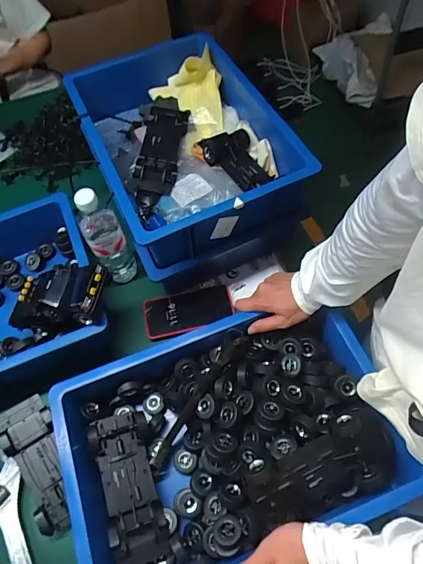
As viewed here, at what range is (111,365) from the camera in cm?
58.4

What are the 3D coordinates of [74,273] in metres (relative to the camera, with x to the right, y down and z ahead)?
(-0.220, -0.014, 0.622)

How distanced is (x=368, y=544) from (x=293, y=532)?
77 mm

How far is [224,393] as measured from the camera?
578 millimetres

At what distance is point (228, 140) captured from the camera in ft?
2.424

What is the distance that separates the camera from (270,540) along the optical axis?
0.435 meters

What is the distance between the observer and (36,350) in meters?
0.598

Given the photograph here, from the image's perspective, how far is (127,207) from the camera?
590mm

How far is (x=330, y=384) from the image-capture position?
1.922 feet

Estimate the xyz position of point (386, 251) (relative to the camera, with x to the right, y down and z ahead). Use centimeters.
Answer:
(20.0, -3.4, 44.1)

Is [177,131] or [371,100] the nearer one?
[177,131]

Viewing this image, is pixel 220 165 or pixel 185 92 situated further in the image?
pixel 185 92

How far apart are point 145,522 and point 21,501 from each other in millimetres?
204

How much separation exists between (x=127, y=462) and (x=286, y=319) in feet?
1.028

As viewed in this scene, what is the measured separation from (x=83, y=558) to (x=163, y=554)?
112 mm

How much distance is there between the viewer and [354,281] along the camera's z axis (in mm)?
509

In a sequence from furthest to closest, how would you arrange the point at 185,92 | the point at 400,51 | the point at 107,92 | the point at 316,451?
the point at 400,51
the point at 107,92
the point at 185,92
the point at 316,451

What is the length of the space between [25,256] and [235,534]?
2.090 ft

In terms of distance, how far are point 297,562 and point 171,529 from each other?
206mm

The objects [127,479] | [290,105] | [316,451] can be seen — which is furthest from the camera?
[290,105]

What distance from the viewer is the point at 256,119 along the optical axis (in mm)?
780

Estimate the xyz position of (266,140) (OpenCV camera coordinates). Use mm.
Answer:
(100, -257, 704)
